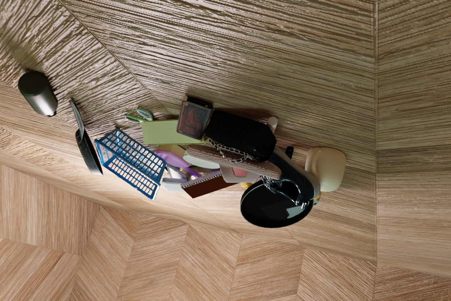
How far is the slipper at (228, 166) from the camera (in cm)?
93.8
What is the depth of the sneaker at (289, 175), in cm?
98.5
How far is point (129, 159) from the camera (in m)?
1.339
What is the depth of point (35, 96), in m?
1.030
